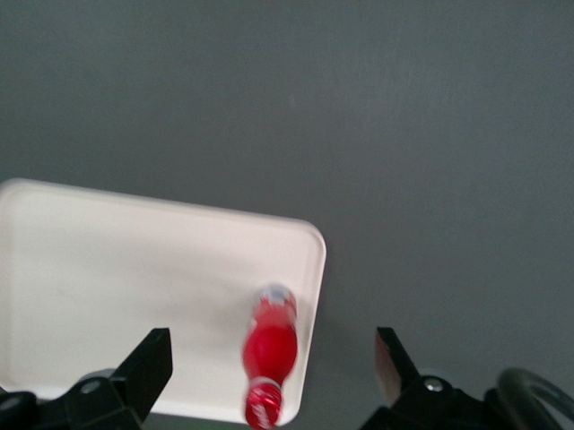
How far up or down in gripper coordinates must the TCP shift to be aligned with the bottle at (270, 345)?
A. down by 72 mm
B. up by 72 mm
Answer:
A.
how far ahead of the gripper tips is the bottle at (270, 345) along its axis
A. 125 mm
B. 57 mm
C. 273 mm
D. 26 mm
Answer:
A.
